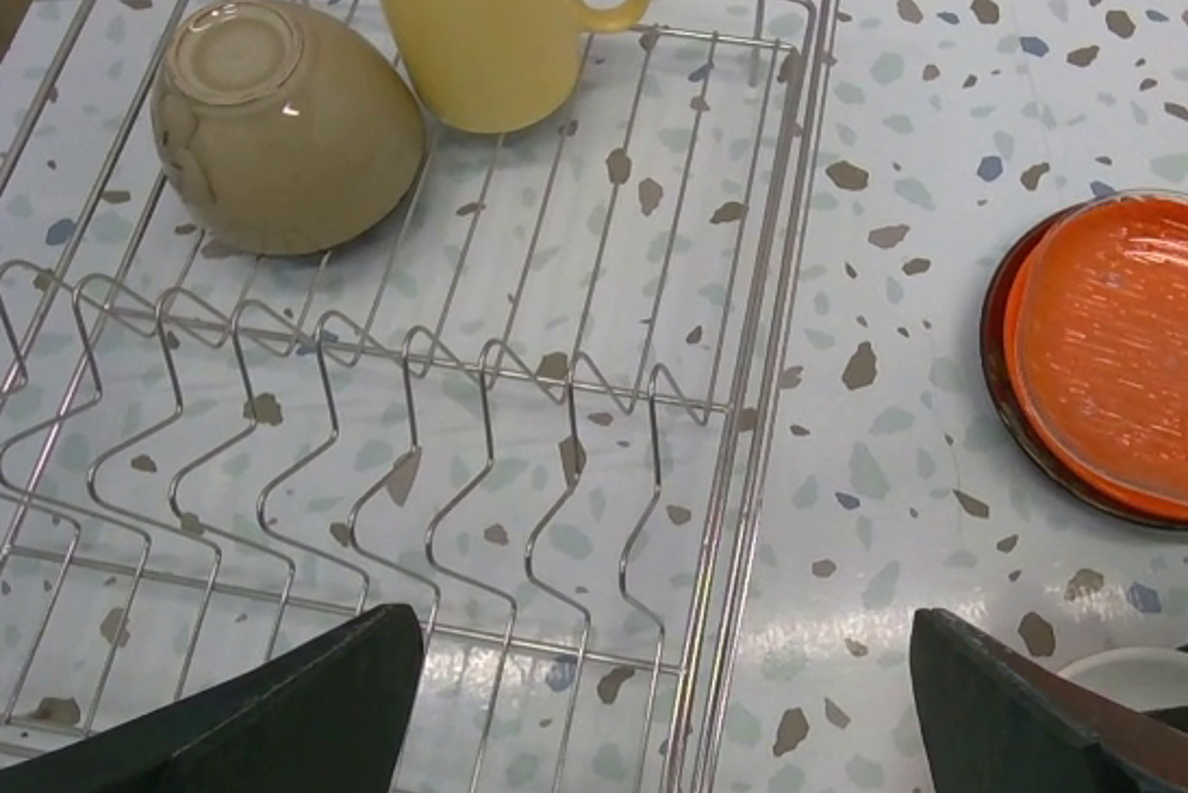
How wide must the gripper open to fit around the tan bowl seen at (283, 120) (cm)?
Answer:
10.1 cm
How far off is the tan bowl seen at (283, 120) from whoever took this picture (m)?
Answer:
0.329 m
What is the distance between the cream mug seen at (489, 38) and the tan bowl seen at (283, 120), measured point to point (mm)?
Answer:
88 mm
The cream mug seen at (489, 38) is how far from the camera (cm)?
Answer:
34.3 cm
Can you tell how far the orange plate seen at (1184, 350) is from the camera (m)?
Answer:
0.368 m
